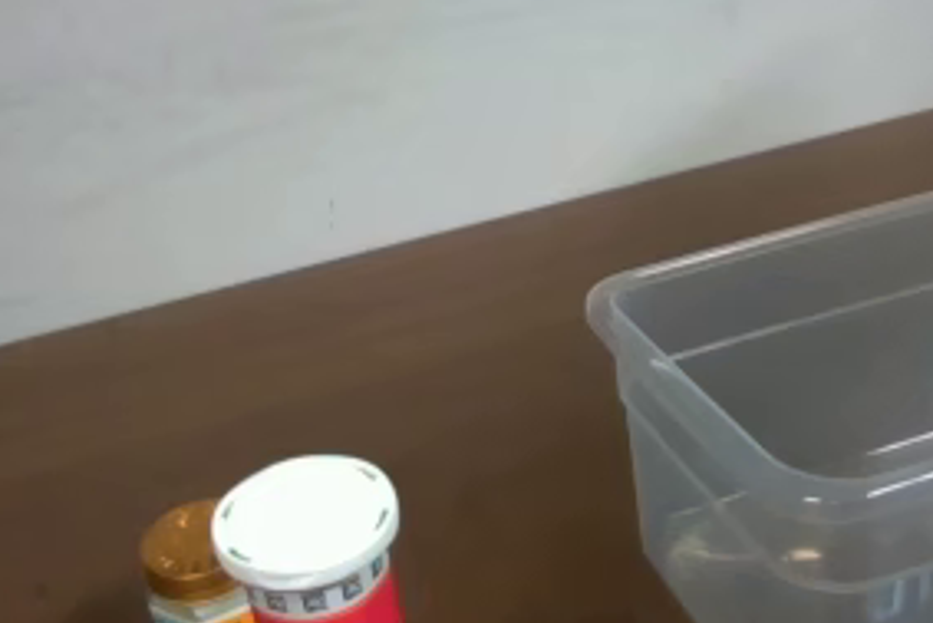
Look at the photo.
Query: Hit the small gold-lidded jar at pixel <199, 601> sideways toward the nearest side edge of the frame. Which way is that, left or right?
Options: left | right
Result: left
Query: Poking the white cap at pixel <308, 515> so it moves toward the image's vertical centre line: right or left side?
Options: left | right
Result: left
